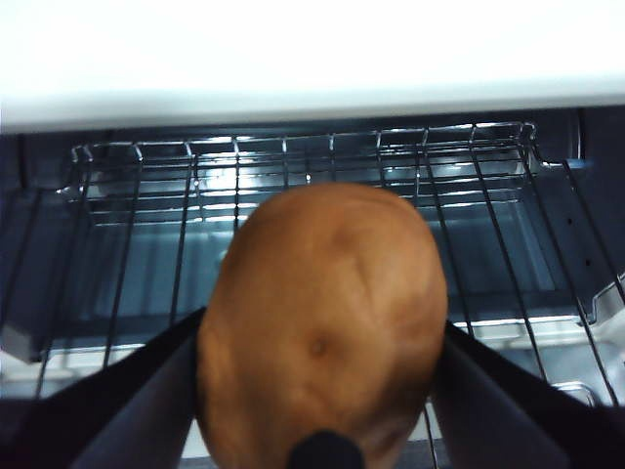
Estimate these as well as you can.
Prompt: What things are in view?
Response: I can see a brown, potato-like object, a metal wire rack, dark gripper fingers and a white edge along the top.

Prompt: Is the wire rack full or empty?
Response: It looks empty.

Prompt: What's the depth to the spot at (189, 335)? Answer in a sentence.
Response: It's about 108 millimetres away.

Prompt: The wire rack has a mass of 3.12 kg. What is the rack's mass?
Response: The rack's mass is 3.12 kg.

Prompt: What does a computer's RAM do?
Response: It temporarily holds the data and programs the computer is currently using.

Prompt: Compute the norm of the vector from the spot at (241, 344) to the potato seen at (323, 327). Tell me briefly.
Response: About 18 millimetres.

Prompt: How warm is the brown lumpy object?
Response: I can't tell its temperature from a photo.

Prompt: Give me the difference in range between the spot at (467, 131) and the spot at (32, 447), the first being farther. Tell me briefly.
Response: Just about 206 millimetres.

